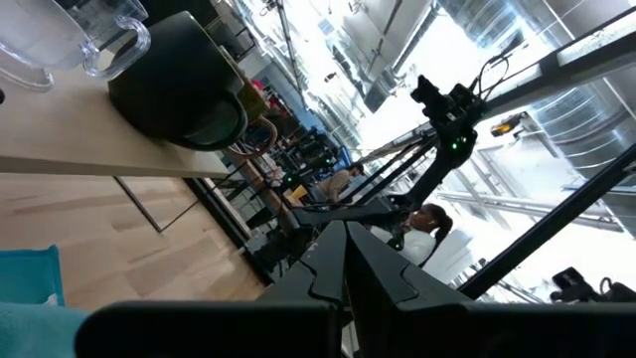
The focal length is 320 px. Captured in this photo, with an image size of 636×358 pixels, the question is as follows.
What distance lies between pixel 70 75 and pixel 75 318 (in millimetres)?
197

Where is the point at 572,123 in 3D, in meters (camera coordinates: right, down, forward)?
(1.793, -0.411, 2.258)

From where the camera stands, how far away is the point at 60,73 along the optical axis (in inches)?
9.82

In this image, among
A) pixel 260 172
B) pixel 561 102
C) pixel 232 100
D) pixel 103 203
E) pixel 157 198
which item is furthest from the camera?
pixel 561 102

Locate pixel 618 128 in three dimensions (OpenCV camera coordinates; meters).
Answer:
(1.980, -0.351, 2.112)

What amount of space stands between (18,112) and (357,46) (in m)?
5.081

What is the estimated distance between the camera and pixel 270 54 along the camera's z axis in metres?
5.064

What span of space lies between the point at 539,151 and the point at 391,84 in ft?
7.309

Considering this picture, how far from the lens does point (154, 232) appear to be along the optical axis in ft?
1.662

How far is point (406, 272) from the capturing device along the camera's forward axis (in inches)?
2.72

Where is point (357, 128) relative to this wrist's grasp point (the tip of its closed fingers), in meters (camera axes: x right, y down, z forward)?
(0.567, -0.845, 4.916)

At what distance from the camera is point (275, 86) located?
5.107 m

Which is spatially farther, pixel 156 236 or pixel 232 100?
pixel 156 236

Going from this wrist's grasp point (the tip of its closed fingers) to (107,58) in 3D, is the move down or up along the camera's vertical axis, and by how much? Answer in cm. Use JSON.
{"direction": "up", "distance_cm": 9.9}

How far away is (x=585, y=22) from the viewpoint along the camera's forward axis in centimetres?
198.6

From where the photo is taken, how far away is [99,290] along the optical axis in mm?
340

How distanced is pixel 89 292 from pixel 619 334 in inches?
16.13

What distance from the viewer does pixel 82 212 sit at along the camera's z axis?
39.8cm

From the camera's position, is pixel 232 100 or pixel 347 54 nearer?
pixel 232 100

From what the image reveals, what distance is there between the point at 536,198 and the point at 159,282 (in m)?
4.171

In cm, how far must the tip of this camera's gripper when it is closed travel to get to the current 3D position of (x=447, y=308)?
6.8

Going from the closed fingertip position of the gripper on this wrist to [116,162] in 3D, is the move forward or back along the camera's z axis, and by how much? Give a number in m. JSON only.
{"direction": "forward", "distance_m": 0.121}

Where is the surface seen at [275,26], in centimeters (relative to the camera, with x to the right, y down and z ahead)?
(-69.4, -242.8, 500.9)

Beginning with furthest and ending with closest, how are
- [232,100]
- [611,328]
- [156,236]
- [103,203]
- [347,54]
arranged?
[347,54], [156,236], [103,203], [232,100], [611,328]

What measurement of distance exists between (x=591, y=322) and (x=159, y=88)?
321 mm

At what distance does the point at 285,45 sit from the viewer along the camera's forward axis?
4970 mm

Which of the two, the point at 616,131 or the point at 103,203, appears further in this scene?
the point at 616,131
